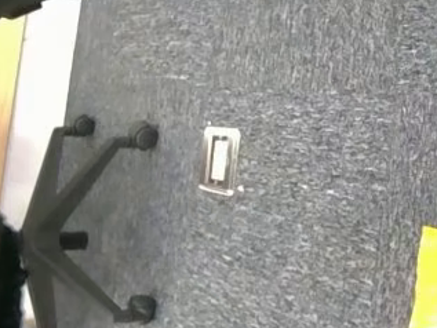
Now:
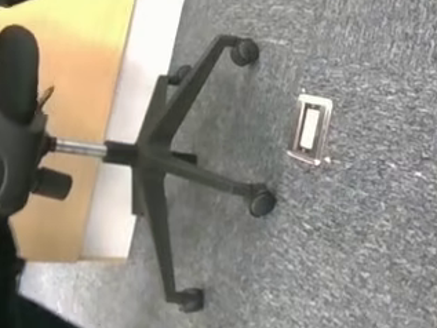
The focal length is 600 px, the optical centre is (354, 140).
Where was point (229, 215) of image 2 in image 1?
[145, 258]
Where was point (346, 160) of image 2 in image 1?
[259, 187]
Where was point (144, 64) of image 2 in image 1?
[38, 112]
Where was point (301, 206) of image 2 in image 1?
[218, 238]
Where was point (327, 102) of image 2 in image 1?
[234, 132]
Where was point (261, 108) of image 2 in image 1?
[168, 145]
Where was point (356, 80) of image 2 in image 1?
[260, 107]
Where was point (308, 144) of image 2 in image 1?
[219, 175]
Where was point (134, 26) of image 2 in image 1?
[24, 75]
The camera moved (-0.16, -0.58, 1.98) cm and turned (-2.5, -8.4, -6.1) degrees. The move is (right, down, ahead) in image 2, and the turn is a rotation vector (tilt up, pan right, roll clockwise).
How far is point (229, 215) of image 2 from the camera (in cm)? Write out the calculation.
Same point in image 1: (145, 258)
Lens distortion: small
With the camera's turn undone = (145, 258) rotated by (2.5, 8.4, 6.1) degrees = (231, 210)
Shift in y = 210 − 215 = -5 px, too small to triangulate
Depth by eye ≈ 88.6 cm
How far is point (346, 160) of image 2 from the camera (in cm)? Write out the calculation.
Same point in image 1: (259, 187)
Lens distortion: small
With the camera's turn undone = (259, 187) rotated by (2.5, 8.4, 6.1) degrees = (345, 155)
Shift in y = 155 − 160 = -5 px, too small to triangulate
Depth by eye ≈ 70.1 cm
